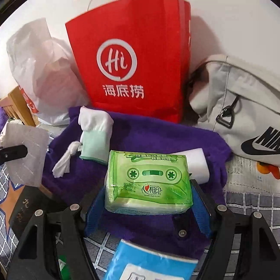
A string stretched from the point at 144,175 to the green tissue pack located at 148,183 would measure 0.007m.
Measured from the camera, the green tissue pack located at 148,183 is 0.100m away.
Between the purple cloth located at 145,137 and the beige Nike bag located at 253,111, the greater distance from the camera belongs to the purple cloth.
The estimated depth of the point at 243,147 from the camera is 0.196m.
